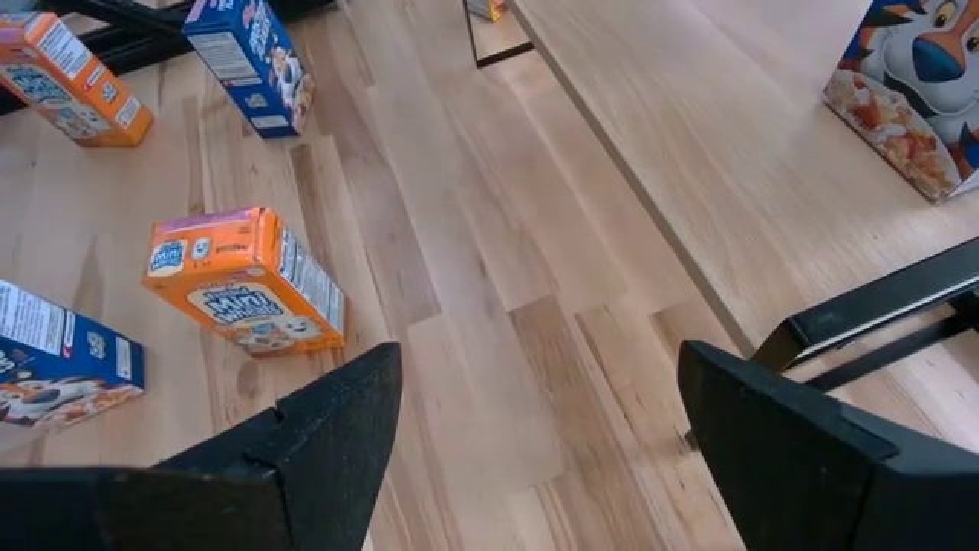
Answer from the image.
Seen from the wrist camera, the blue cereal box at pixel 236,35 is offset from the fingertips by 0.223 metres to the left.
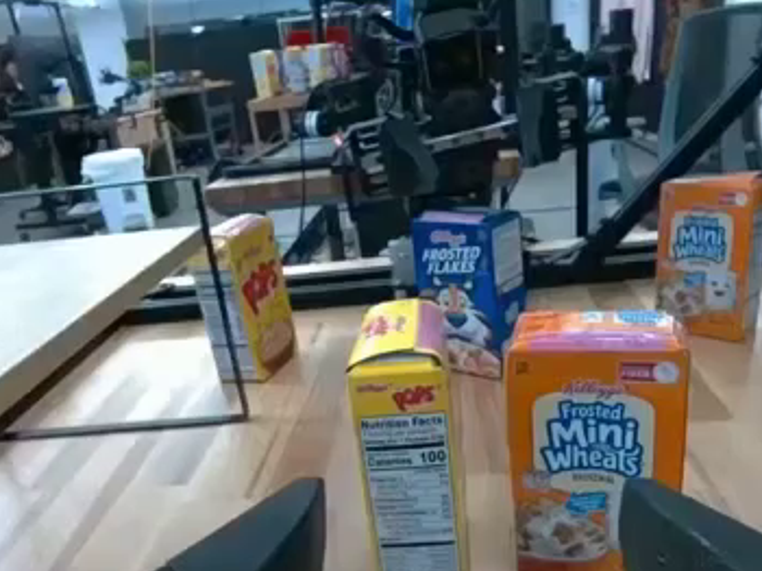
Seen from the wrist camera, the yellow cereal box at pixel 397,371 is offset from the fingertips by 0.019 metres to the left.
